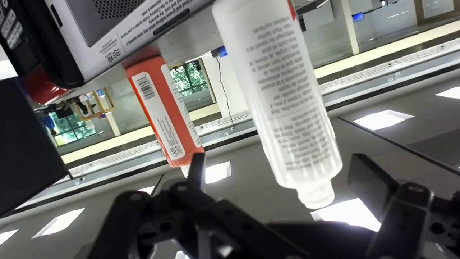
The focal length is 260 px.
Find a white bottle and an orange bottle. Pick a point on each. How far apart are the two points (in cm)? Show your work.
White bottle: at (284, 97), depth: about 16.6 cm
Orange bottle: at (163, 111), depth: about 31.9 cm
Offset in the image plane: about 11.5 cm
Depth offset = 31.9 - 16.6 = 15.3 cm
Total distance = sqrt(offset in the image plane^2 + depth offset^2) = sqrt(11.5^2 + 15.3^2) = 19.1 cm
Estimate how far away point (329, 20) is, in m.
5.028
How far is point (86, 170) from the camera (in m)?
4.211
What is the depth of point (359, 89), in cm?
442.0
